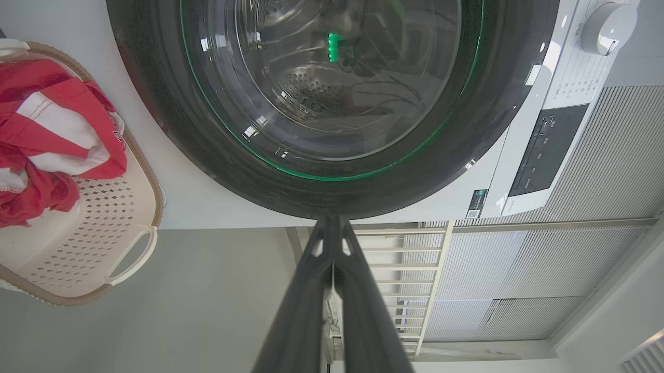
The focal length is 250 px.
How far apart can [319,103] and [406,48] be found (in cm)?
14.7

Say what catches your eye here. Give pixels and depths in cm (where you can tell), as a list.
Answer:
- door (332, 78)
- basket (104, 222): 43.0 cm

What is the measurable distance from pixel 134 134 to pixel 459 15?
0.498 m

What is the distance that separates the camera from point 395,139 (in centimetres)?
39.5

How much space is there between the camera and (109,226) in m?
0.428

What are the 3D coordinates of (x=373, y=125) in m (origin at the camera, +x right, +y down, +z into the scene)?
(0.065, -0.115, 0.404)

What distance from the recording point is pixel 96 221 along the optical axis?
42.8 cm

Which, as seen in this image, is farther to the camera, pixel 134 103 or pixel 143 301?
pixel 143 301

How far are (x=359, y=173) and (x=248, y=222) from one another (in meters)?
0.226

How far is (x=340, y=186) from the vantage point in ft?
1.348

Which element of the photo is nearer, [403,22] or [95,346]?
[403,22]

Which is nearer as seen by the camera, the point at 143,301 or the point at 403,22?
the point at 403,22

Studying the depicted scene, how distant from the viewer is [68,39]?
34.1 centimetres

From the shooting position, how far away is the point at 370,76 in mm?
374

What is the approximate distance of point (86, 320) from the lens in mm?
447

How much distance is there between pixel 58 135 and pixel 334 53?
0.369 m

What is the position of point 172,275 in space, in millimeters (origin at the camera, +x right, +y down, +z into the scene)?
(-445, 219, 683)

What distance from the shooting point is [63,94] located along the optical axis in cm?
28.2
